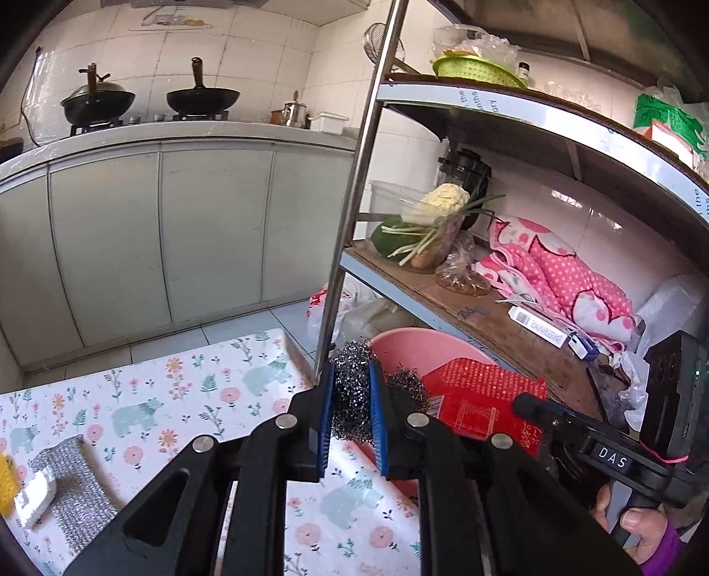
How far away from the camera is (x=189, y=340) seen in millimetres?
920

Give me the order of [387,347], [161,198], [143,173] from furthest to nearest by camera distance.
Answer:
[161,198] → [143,173] → [387,347]

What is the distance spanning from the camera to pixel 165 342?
2.845 ft

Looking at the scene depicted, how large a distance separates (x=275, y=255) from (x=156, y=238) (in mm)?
485

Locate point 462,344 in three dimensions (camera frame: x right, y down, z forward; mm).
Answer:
(161, 62, 375)

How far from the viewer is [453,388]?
20.3cm

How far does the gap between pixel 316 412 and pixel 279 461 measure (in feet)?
0.078

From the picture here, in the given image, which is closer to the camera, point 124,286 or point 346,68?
point 124,286

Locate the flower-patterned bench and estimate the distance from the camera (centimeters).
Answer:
(155, 399), 22.4 centimeters

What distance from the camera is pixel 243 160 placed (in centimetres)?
76.4

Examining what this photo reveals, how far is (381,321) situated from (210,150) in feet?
2.383

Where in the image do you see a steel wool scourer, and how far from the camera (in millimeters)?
(352, 390), 118 millimeters

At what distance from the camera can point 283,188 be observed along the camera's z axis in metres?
0.920

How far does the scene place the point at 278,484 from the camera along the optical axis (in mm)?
54

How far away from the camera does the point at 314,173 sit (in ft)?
3.174

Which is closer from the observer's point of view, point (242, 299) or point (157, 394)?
point (157, 394)

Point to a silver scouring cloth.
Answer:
(73, 483)

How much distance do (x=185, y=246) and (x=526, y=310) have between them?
0.970 meters

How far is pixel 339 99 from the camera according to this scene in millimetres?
1028

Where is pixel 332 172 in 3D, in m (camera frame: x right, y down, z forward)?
(-0.082, -0.522, 1.015)
